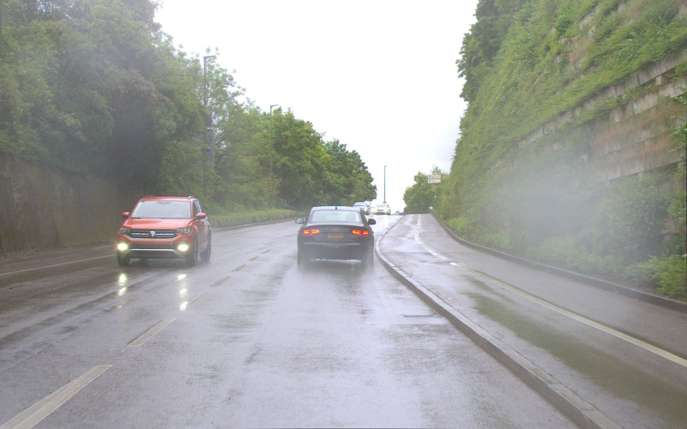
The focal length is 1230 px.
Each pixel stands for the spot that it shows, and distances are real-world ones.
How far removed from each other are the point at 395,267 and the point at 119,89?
11.2 metres

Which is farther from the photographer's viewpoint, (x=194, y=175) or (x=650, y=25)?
(x=194, y=175)

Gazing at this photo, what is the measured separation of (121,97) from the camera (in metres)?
34.9

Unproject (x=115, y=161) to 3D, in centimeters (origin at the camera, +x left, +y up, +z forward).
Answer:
(716, 152, 3882)

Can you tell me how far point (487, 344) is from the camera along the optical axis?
12.8 meters

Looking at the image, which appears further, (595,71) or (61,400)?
(595,71)

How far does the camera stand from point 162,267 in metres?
27.1

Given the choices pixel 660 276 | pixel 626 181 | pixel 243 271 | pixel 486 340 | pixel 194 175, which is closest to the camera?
pixel 486 340

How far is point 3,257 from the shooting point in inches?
1079

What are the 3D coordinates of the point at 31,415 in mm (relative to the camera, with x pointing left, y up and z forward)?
(2225, -1464, 8805)

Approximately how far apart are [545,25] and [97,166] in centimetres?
2320

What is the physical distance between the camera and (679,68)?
859 inches

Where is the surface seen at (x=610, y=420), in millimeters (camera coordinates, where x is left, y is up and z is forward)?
(-1769, -1378, 8065)

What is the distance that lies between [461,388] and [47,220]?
74.6 feet

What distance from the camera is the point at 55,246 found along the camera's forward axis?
103ft

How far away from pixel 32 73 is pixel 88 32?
9015mm

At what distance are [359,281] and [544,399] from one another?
17.5 m

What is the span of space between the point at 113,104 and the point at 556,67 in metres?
14.8

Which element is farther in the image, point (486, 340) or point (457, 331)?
point (457, 331)

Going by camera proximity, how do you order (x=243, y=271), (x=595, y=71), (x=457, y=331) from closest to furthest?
(x=457, y=331) → (x=243, y=271) → (x=595, y=71)

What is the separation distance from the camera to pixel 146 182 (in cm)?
4349

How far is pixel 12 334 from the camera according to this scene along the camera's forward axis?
13.7 m

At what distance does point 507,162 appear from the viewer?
45601 mm
